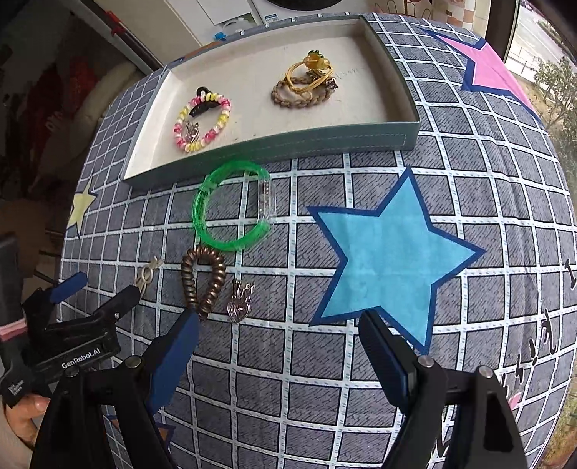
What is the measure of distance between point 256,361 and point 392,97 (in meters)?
0.258

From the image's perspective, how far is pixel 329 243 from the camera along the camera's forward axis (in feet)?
0.552

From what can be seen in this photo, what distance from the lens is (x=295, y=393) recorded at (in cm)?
14.4

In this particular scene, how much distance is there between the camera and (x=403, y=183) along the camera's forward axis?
0.164 metres

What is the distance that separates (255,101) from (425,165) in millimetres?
178

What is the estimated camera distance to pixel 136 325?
198 millimetres

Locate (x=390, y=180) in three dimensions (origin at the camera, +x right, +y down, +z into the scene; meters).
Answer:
(0.079, -0.043, 0.167)

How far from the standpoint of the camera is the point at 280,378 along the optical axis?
15.0 cm

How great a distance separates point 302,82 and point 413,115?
0.404 feet

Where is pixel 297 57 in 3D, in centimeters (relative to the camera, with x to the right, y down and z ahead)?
(1.4, -21.9, 23.0)

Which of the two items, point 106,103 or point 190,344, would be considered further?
point 106,103

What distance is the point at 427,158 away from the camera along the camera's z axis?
162 mm

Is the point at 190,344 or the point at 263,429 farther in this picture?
the point at 263,429

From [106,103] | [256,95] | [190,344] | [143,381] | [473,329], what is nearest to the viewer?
[143,381]

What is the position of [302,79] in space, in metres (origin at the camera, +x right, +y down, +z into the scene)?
(0.016, -0.161, 0.207)

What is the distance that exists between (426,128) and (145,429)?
25.4cm

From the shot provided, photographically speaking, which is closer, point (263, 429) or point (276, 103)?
point (263, 429)

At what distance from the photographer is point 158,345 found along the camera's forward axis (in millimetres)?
75

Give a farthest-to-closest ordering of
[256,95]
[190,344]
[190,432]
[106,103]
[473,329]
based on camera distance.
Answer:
[106,103]
[256,95]
[190,432]
[473,329]
[190,344]

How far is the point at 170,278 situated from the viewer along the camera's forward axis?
0.199 m

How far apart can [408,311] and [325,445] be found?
0.399 feet

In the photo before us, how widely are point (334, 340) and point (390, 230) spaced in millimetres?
86

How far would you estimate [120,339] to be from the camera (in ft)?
0.660
